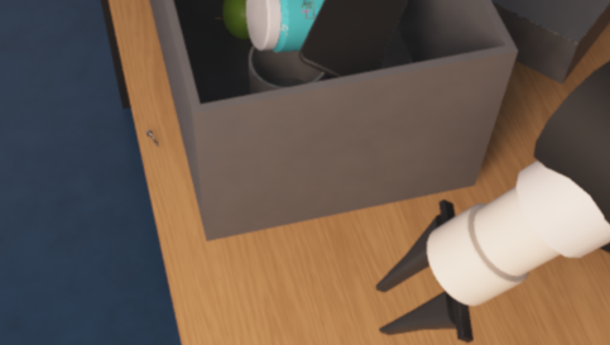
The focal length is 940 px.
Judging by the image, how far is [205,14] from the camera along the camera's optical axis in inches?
46.18

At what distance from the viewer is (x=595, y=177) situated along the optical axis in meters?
0.55

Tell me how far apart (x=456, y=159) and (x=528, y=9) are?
229mm

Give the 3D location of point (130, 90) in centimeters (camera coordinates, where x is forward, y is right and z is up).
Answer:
(110.4, -20.7, 9.8)

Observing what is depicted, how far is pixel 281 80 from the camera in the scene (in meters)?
1.11

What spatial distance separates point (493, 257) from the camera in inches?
24.63

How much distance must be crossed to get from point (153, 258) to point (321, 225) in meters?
0.83

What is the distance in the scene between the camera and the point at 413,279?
974 millimetres

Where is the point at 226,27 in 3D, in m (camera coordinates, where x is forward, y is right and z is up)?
(1.130, -0.095, 0.176)

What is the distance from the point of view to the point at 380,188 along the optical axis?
99.6 centimetres

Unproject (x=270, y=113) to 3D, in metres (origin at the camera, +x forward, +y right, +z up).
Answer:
(0.839, -0.031, 0.053)

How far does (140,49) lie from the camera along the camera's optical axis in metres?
1.14

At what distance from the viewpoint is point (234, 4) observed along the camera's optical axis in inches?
43.49

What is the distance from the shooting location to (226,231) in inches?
38.81
